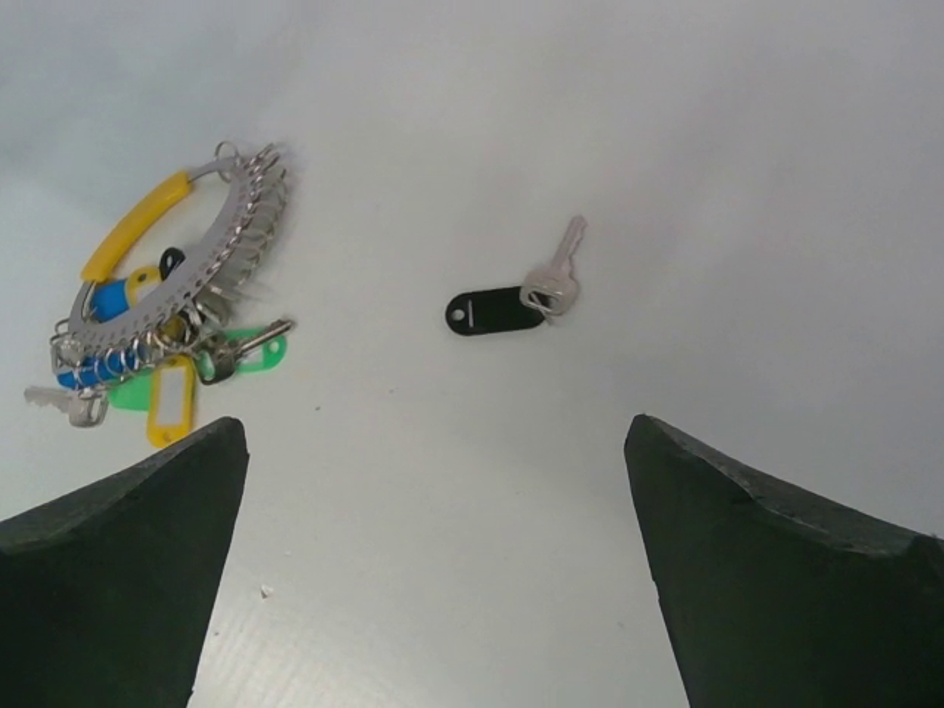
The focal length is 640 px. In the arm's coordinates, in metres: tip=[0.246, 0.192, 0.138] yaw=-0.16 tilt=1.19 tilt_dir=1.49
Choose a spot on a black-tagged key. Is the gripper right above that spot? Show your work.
Black-tagged key: at (497, 310)
Where the gripper would land: (500, 481)
Error right in the image ≈ 0.000 m
Error up in the image ≈ 0.079 m
Image right, in the arm's axes = (cos(yaw), sin(yaw)) = (cos(-0.16), sin(-0.16)) = (0.987, -0.159)
Image up, in the arm's axes = (-sin(yaw), cos(yaw)) = (0.159, 0.987)
Move = error right · image right + error up · image up = 0.000 · (0.987, -0.159) + 0.079 · (0.159, 0.987) = (0.013, 0.078) m
New position = tip + move = (0.246, 0.192) + (0.013, 0.078) = (0.259, 0.270) m
Distance to move = √(0.013² + 0.078²) = 0.079 m
Lined up (within 0.02 m)? 0.079 ≥ 0.02, so no
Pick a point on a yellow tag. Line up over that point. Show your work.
Yellow tag: at (168, 406)
Where the gripper would land: (500, 481)
Error right in the image ≈ -0.166 m
Error up in the image ≈ 0.041 m
Image right, in the arm's axes = (cos(yaw), sin(yaw)) = (cos(-0.16), sin(-0.16)) = (0.987, -0.159)
Image up, in the arm's axes = (-sin(yaw), cos(yaw)) = (0.159, 0.987)
Move = error right · image right + error up · image up = -0.166 · (0.987, -0.159) + 0.041 · (0.159, 0.987) = (-0.157, 0.067) m
New position = tip + move = (0.246, 0.192) + (-0.157, 0.067) = (0.089, 0.259) m
Distance to move = √((-0.157)² + 0.067²) = 0.171 m
Lined up before moving (within 0.02 m)? 0.171 ≥ 0.02, so no
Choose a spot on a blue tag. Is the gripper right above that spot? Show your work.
Blue tag: at (111, 300)
Where the gripper would land: (500, 481)
Error right in the image ≈ -0.207 m
Error up in the image ≈ 0.100 m
Image right, in the arm's axes = (cos(yaw), sin(yaw)) = (cos(-0.16), sin(-0.16)) = (0.987, -0.159)
Image up, in the arm's axes = (-sin(yaw), cos(yaw)) = (0.159, 0.987)
Move = error right · image right + error up · image up = -0.207 · (0.987, -0.159) + 0.100 · (0.159, 0.987) = (-0.188, 0.132) m
New position = tip + move = (0.246, 0.192) + (-0.188, 0.132) = (0.058, 0.324) m
Distance to move = √((-0.188)² + 0.132²) = 0.230 m
Lined up (within 0.02 m)? 0.230 ≥ 0.02, so no
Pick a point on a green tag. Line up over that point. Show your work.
Green tag: at (257, 356)
Where the gripper would land: (500, 481)
Error right in the image ≈ -0.121 m
Error up in the image ≈ 0.065 m
Image right, in the arm's axes = (cos(yaw), sin(yaw)) = (cos(-0.16), sin(-0.16)) = (0.987, -0.159)
Image up, in the arm's axes = (-sin(yaw), cos(yaw)) = (0.159, 0.987)
Move = error right · image right + error up · image up = -0.121 · (0.987, -0.159) + 0.065 · (0.159, 0.987) = (-0.109, 0.083) m
New position = tip + move = (0.246, 0.192) + (-0.109, 0.083) = (0.137, 0.275) m
Distance to move = √((-0.109)² + 0.083²) = 0.137 m
Lined up before moving (within 0.02 m)? 0.137 ≥ 0.02, so no
